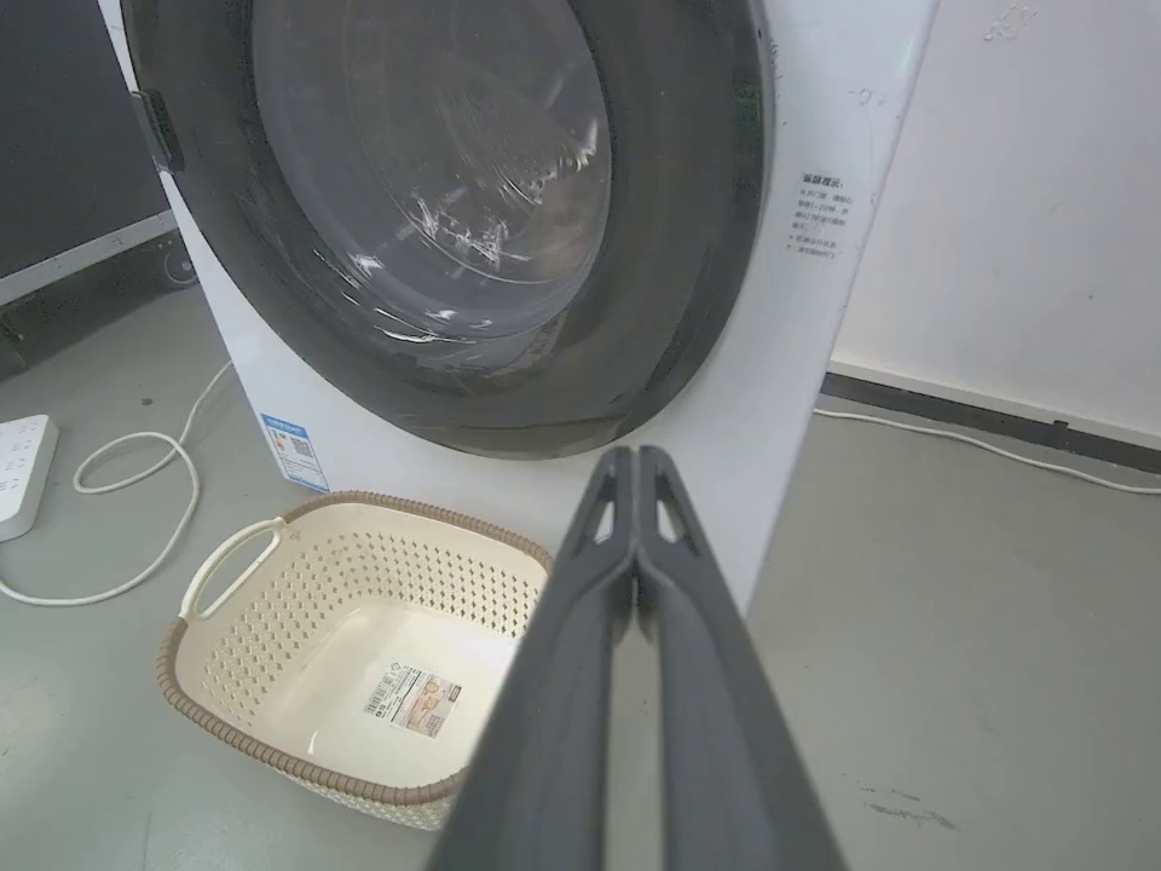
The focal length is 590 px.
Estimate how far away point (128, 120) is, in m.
1.002
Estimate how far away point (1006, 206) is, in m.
0.753
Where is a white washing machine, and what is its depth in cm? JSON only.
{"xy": [524, 197], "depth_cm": 44.3}
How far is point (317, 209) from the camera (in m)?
0.496
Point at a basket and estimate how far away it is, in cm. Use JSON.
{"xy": [336, 667], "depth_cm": 60.1}
